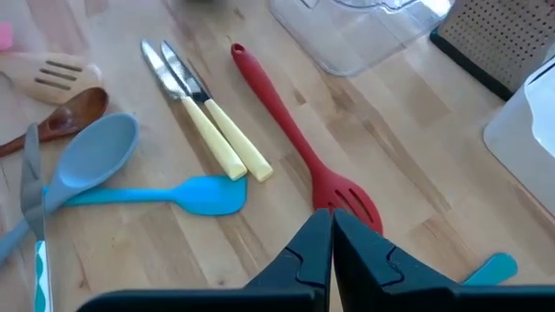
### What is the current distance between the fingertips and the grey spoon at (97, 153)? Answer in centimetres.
Looks like 28.0 cm.

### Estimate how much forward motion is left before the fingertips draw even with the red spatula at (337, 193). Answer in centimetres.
Still 17.6 cm.

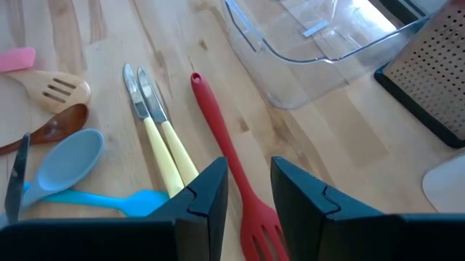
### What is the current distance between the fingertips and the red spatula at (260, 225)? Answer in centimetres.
Looks like 14.9 cm.

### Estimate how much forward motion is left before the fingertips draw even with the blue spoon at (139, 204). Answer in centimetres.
Still 11.7 cm.

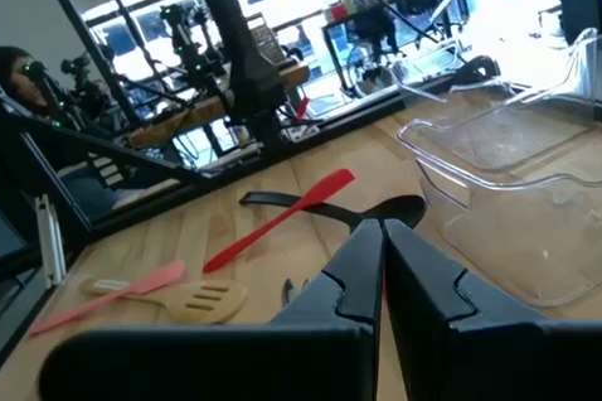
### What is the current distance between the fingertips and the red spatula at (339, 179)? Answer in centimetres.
Looks like 37.7 cm.

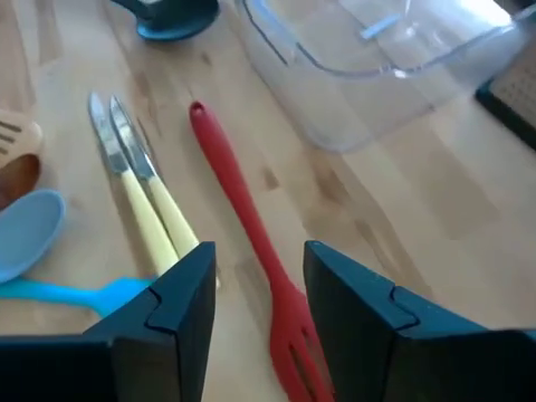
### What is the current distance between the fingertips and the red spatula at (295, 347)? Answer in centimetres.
Looks like 15.2 cm.

